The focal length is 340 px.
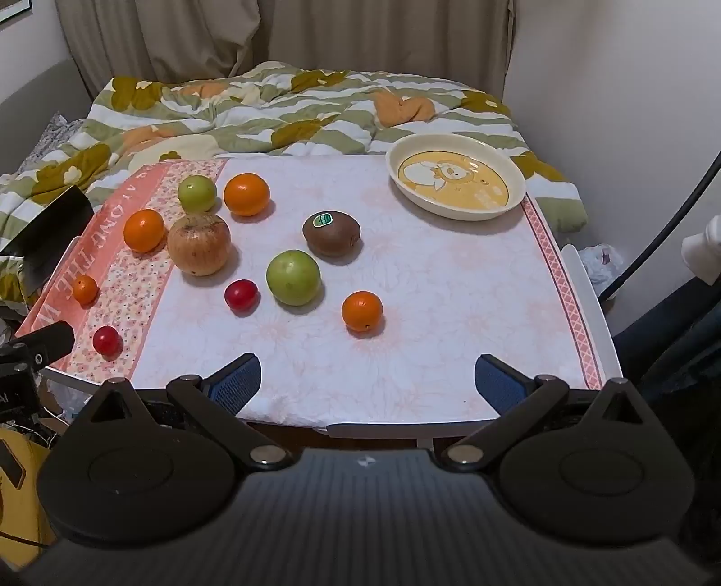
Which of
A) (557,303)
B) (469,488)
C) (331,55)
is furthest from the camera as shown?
(331,55)

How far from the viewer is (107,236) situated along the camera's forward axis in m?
0.387

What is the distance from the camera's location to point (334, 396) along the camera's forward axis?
0.902 ft

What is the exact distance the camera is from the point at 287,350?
300 mm

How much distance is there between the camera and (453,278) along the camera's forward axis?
358 millimetres

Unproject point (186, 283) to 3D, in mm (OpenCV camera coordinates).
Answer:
(-200, 4, 342)

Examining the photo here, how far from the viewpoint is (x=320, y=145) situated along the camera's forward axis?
2.504ft

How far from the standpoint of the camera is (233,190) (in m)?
0.381

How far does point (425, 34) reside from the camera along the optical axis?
3.928ft

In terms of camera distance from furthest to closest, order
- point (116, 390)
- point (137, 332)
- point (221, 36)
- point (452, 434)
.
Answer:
point (221, 36), point (137, 332), point (452, 434), point (116, 390)

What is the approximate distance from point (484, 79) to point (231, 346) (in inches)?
63.32

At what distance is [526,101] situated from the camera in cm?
109.4

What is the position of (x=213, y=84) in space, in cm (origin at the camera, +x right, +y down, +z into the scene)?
(-58.2, -75.0, 104.0)

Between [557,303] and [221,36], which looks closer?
[557,303]

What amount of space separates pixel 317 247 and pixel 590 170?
0.893 meters

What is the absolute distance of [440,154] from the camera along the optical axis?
0.498 m

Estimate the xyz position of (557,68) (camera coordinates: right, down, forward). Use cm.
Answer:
(65.2, -71.7, 83.4)

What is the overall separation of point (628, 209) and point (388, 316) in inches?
30.10

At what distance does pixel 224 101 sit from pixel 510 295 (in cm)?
109.3

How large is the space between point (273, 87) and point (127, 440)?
4.283 feet

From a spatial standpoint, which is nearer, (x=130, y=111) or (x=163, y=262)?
(x=163, y=262)

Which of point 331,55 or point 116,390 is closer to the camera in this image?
point 116,390

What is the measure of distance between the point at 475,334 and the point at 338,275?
15.4cm
